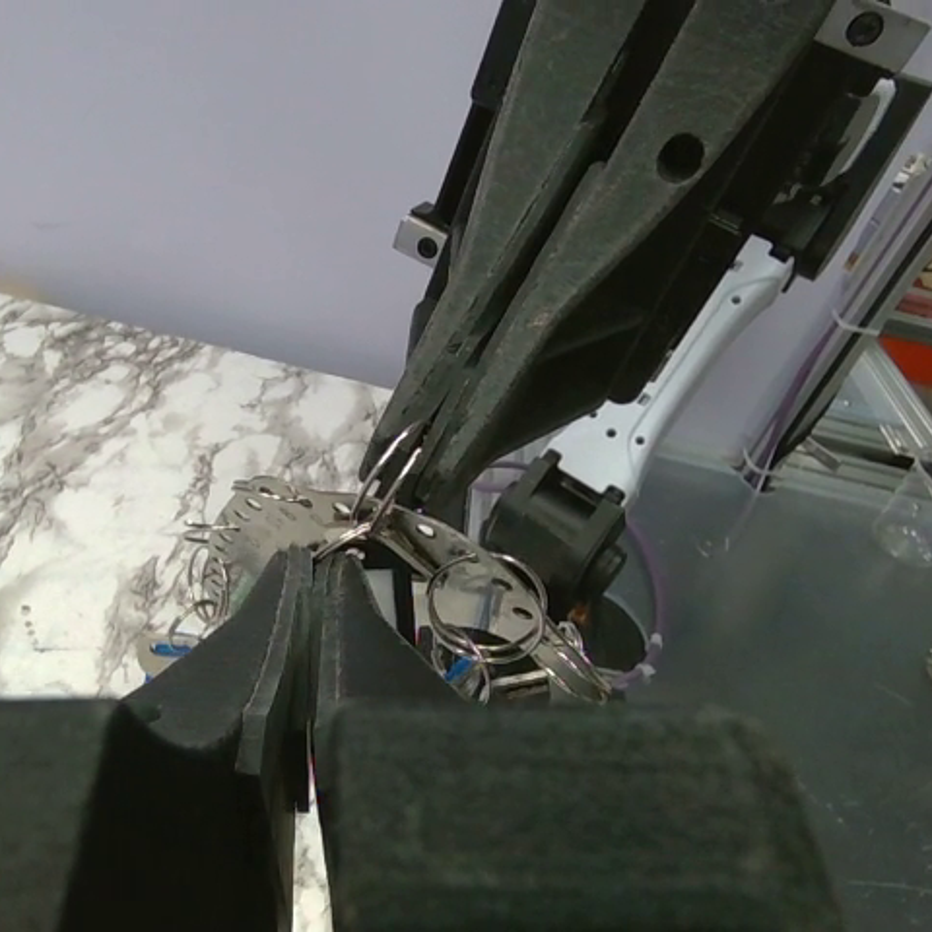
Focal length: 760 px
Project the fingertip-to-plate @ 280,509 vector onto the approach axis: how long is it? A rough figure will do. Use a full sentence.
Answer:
The approach-axis offset between the TCP and the plate @ 280,509 is 2 cm.
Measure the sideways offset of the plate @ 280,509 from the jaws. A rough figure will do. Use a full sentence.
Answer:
The lateral move that lines the hand up with the plate @ 280,509 is 1 cm to the left.
